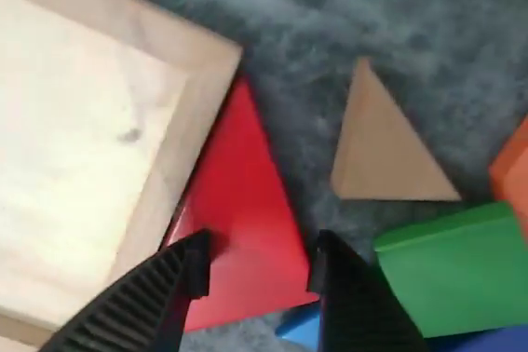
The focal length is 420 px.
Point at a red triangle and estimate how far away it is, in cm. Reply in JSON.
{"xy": [244, 214], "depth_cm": 11.6}
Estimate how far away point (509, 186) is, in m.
0.101
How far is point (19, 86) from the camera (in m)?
0.103
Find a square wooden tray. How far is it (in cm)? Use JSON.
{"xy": [196, 120], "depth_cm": 10.4}
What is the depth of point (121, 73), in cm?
10.1
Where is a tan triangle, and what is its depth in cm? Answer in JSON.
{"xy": [389, 154], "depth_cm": 10.6}
